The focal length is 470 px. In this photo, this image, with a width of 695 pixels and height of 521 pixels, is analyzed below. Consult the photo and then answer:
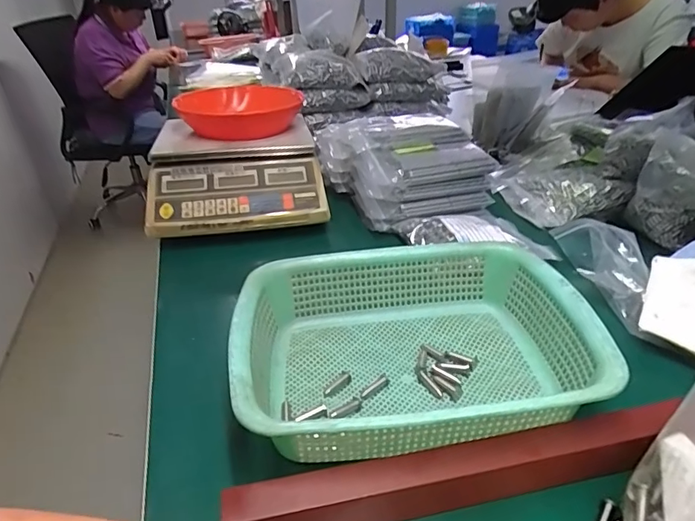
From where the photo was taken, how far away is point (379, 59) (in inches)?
38.08

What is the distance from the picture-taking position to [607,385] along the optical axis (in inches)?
12.98

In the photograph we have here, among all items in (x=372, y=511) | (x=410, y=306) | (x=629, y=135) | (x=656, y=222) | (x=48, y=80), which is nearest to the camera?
(x=372, y=511)

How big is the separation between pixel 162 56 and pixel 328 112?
110.3cm

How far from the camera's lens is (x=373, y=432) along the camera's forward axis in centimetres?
33.7

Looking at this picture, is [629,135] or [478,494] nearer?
[478,494]

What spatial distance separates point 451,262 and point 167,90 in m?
1.812

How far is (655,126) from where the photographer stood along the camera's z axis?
0.693m

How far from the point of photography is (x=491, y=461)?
0.331m

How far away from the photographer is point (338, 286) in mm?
500

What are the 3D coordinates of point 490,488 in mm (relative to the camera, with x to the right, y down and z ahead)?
(101, 161, 334)

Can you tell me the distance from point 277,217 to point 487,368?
361 millimetres

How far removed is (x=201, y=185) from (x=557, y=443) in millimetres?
548

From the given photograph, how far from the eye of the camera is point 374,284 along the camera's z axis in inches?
19.91

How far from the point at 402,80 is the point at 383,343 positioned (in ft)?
2.347

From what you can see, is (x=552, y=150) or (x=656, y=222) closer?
(x=656, y=222)

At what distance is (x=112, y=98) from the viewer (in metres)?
1.836

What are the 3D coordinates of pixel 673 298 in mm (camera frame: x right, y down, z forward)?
(321, 37, 464)

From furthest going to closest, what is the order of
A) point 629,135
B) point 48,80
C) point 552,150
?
point 48,80 > point 552,150 > point 629,135

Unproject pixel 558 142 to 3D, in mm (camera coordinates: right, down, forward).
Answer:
(370, -206, 825)

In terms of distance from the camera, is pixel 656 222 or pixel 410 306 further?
pixel 656 222

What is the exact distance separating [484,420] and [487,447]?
0.018 meters

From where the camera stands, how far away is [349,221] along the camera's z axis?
73.0cm
